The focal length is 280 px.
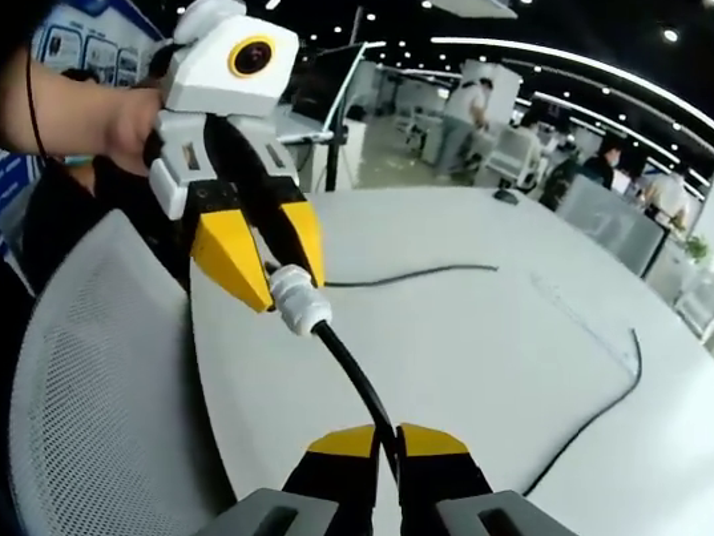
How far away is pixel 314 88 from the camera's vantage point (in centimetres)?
65.8

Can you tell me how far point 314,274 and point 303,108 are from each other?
0.754m

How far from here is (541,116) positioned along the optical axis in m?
2.541

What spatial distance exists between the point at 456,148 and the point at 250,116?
3603 millimetres

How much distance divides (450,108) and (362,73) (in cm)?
264.0

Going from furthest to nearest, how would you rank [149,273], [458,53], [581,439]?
[458,53], [149,273], [581,439]

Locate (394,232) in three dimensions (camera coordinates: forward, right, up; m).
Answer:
(0.556, 0.074, 0.072)

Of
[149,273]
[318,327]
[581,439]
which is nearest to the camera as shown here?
[318,327]

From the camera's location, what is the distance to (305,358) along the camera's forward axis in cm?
29.4

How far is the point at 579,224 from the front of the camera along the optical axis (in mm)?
837

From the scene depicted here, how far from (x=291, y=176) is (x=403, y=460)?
14.9cm

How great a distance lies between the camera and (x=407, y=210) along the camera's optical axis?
25.78 inches

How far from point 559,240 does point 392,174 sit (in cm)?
279.0

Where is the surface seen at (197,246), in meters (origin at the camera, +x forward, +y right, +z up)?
(0.113, -0.073, 0.011)

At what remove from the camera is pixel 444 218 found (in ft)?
2.136

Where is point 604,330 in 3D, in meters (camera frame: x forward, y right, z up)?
(0.379, 0.477, -0.112)

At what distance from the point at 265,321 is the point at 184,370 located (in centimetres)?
12.1

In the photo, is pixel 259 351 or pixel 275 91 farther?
pixel 259 351

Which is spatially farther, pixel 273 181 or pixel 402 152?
pixel 402 152

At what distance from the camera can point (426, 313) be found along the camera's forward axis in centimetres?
37.4

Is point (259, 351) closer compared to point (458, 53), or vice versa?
point (259, 351)

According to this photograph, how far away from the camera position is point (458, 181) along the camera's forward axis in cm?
341.0

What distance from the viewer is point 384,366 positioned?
0.296 metres
